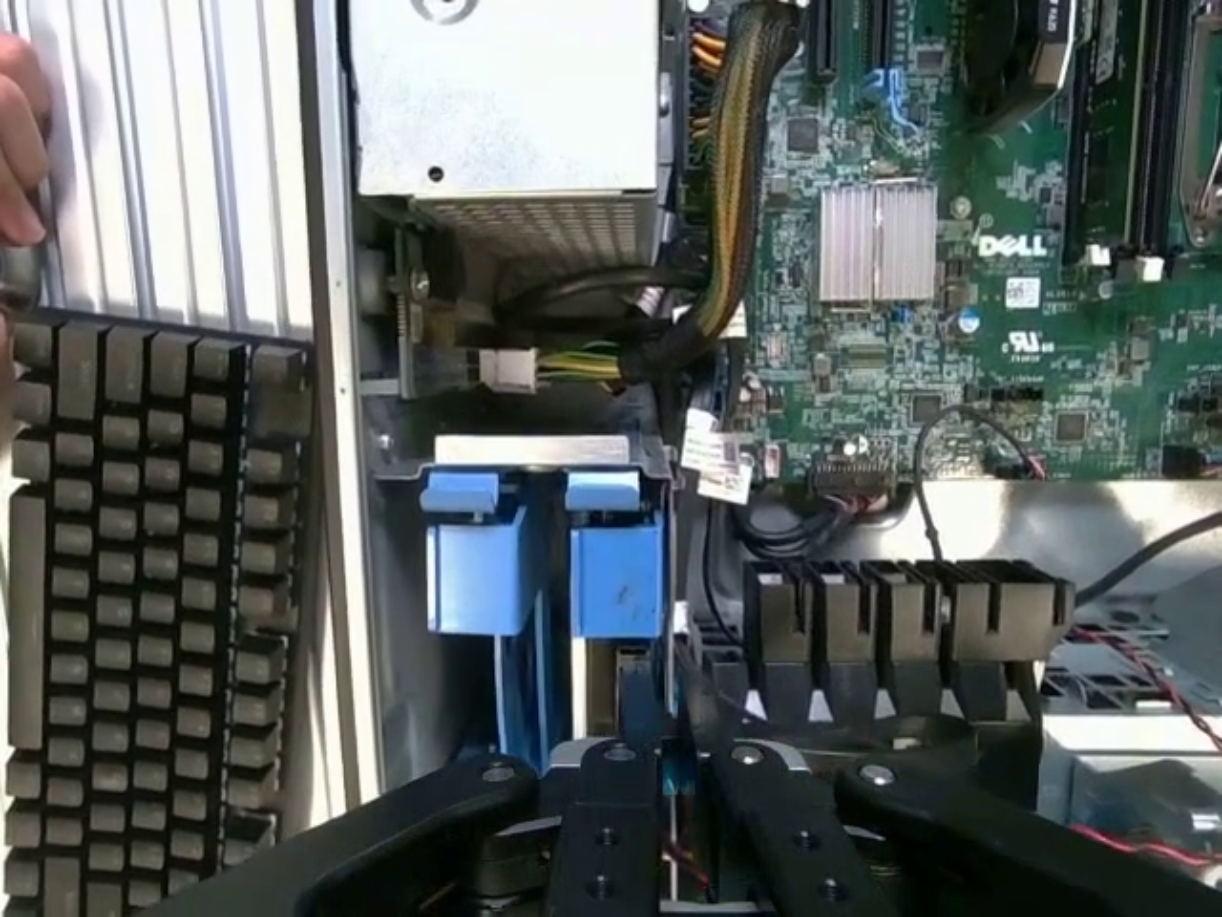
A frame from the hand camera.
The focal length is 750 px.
> Find the depth of the finned silver heatsink at column 875, row 228.
11.3 inches
> I'm curious how wide the finned silver heatsink at column 875, row 228 is.
1.7 inches
> What is the distance between the camera and the motherboard?
11.6 inches
